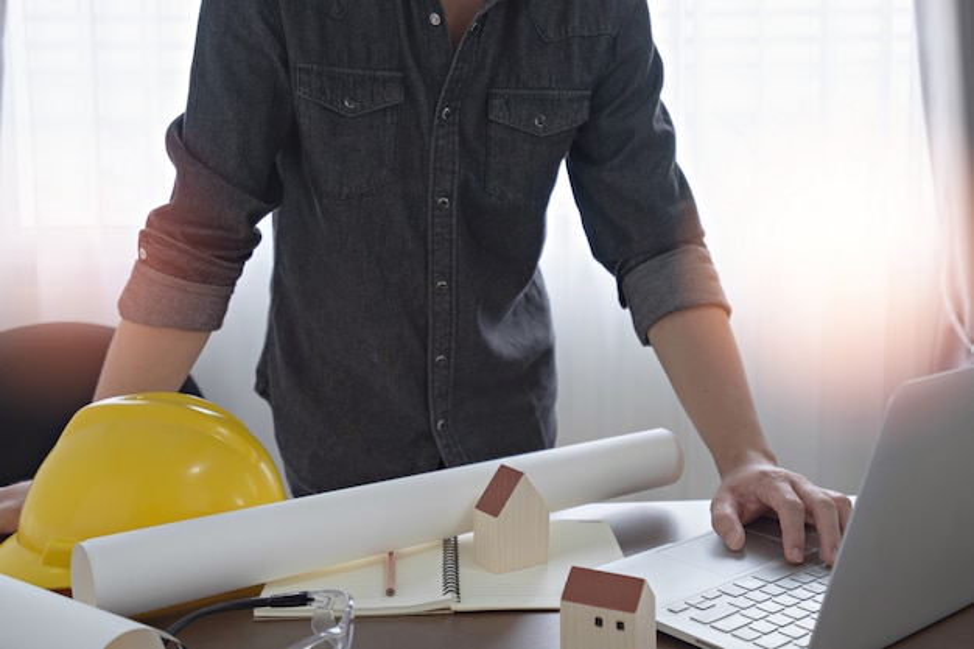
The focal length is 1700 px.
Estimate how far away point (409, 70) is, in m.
2.037
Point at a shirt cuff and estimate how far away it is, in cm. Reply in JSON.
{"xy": [173, 301], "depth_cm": 191.5}
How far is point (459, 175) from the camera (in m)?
2.064
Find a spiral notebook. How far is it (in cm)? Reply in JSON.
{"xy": [456, 576], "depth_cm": 160.5}
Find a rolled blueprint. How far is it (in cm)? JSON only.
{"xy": [347, 522], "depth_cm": 162.3}
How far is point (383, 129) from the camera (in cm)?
203.8
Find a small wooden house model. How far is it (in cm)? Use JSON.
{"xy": [511, 523], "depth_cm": 163.2}
